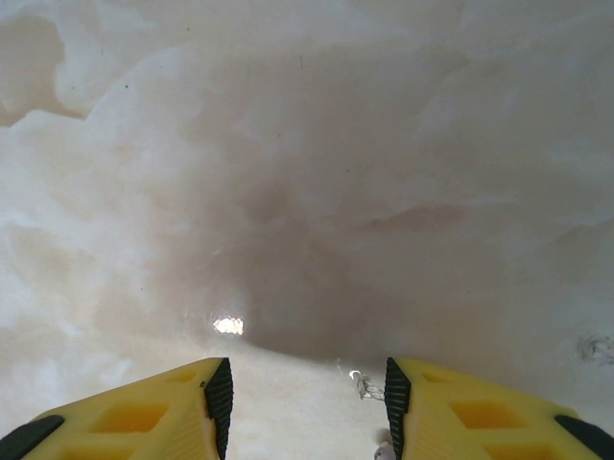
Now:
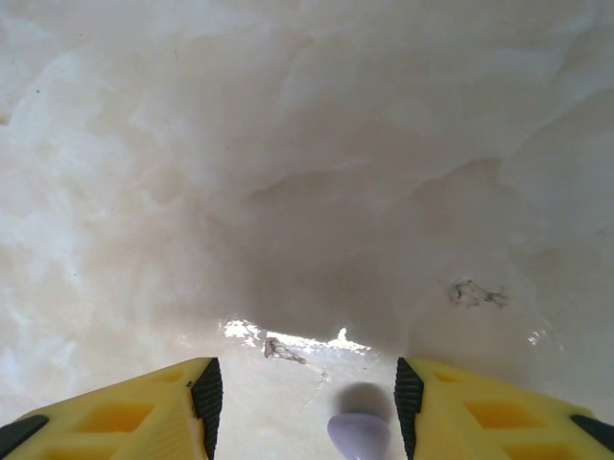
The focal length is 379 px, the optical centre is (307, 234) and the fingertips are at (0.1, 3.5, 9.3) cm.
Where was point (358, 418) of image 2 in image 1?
out of view
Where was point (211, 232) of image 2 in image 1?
[312, 258]
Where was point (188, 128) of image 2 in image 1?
[304, 144]
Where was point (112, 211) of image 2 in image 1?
[196, 225]
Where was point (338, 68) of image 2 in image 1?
[493, 96]
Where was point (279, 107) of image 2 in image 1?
[416, 132]
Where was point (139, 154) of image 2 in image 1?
[239, 167]
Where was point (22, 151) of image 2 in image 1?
[97, 150]
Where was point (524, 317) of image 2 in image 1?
out of view
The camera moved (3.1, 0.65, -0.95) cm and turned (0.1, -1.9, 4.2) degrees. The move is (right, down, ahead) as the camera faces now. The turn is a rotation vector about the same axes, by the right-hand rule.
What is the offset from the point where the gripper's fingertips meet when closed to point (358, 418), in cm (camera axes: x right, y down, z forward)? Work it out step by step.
Match in image 1: out of view, so can't triangulate
Estimated depth ≈ 10.4 cm
Right of the camera = (x - centre x) · depth / focal length = (358 - 307) · 10.4 / 379 = 1.4 cm
Down from the camera = (y - centre y) · depth / focal length = (418 - 234) · 10.4 / 379 = 5.0 cm
Offset = (right, down, depth) - fingertips = (1.4, 5.0, 10.4) - (0.1, 3.5, 9.3) = (1.3, 1.5, 1.1) cm
Between the fingers? no
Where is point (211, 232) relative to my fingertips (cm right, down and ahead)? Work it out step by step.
Match in image 1: (312, 258)
Lens distortion: small
Corrected for the turn = (312, 258) rotated by (-0.1, 1.9, -4.2) degrees = (326, 258)
Shift in x = 326 - 211 = 115 px
Pixels from centre = 326 - 307 = 19 px
Depth = (focal length · move right - pixels from centre · move ahead) / shift = (379 · 3.1 - 19 · (-0.95)) / 115 = (1174.9 - (-18.05)) / 115 = 1192.95 / 115 = 10.4 cm
Right of the camera = (x - centre x) · depth / focal length = (211 - 307) · 10.4 / 379 = -2.6 cm
Down from the camera = (y - centre y) · depth / focal length = (232 - 234) · 10.4 / 379 = -0.1 cm
Offset = (right, down, depth) - fingertips = (-2.6, -0.1, 10.4) - (0.1, 3.5, 9.3) = (-2.7, -3.6, 1.1) cm
Between the fingers? no
